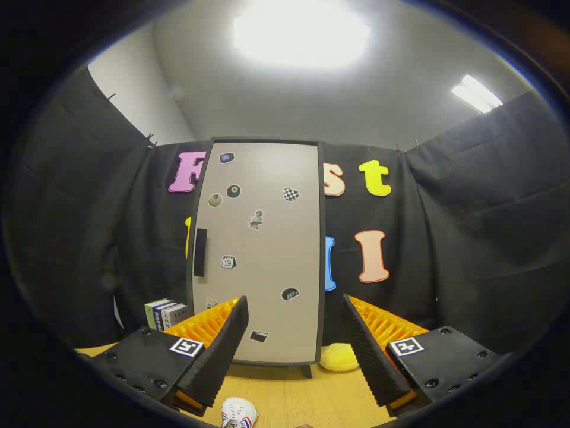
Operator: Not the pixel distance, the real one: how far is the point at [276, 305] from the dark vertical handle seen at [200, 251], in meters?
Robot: 0.251
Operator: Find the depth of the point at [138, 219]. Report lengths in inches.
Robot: 34.3
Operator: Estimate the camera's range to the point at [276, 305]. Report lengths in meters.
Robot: 0.446
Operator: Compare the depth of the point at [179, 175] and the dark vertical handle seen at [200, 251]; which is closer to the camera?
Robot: dark vertical handle seen at [200, 251]
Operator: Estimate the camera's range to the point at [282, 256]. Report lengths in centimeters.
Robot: 48.0
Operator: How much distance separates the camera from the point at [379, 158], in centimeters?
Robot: 105.3
